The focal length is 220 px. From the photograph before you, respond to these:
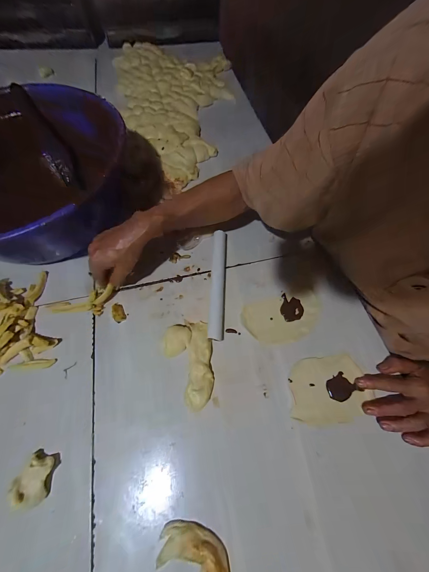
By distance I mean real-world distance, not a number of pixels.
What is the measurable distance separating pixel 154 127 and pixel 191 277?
17.65 inches

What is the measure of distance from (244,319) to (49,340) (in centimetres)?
34.7

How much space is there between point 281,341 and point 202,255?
22.8 cm

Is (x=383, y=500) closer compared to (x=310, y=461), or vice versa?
(x=383, y=500)

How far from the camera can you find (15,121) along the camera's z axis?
0.491 meters

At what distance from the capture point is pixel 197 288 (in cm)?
44.2

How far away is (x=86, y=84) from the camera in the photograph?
2.339ft

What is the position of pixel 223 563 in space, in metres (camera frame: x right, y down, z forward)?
(0.011, 0.335, 0.264)

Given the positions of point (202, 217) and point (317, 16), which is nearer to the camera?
point (202, 217)

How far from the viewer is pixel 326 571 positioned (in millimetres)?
352

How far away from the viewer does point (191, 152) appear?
1.926ft

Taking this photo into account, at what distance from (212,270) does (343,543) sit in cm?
54.3

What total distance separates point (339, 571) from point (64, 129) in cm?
101.3

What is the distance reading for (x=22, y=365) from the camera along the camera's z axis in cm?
37.2

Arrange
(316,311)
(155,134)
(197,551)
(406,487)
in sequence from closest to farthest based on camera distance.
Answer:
(197,551), (316,311), (406,487), (155,134)

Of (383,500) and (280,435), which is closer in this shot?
(383,500)

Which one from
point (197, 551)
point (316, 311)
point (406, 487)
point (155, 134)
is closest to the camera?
point (197, 551)

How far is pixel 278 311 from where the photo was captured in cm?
40.8

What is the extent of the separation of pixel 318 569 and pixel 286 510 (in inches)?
3.75

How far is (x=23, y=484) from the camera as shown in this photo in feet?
0.968

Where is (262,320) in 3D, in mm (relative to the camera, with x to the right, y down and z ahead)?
(88, 63, 405)

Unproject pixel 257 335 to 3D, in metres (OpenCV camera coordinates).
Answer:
(0.077, 0.089, 0.395)

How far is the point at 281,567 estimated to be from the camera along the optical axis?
364mm
